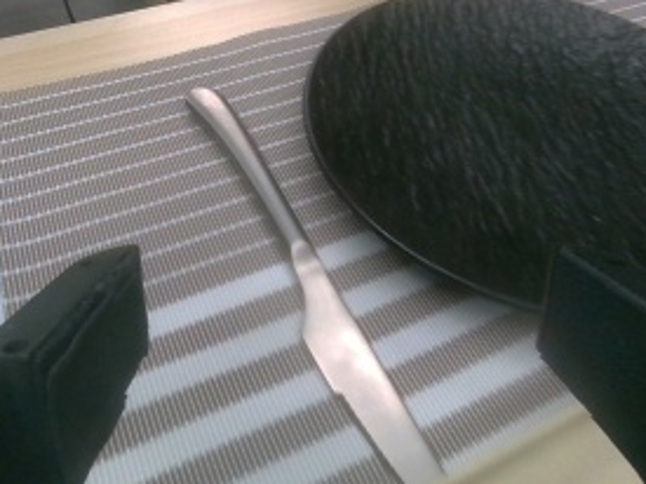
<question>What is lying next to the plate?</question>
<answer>A metal knife.</answer>
<question>Compute the depth of the striped placemat near (102, 179) in camera coordinates. In inches, please. Tell me briefly.</question>
<answer>Depth: 8.7 inches.</answer>
<question>How much greater is the camera distance to the point at (642, 160) than to the knife near (313, 299) in inches? Tell me briefly.</question>
<answer>1.8 inches farther.</answer>
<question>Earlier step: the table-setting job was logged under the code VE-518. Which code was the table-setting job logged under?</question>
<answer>The job was logged under the code VE-518.</answer>
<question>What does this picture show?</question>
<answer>A metal knife lies beside a dark round plate on a striped placemat, with two black gripper fingers at the edges of the view.</answer>
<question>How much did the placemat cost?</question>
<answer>Can't tell from the photo.</answer>
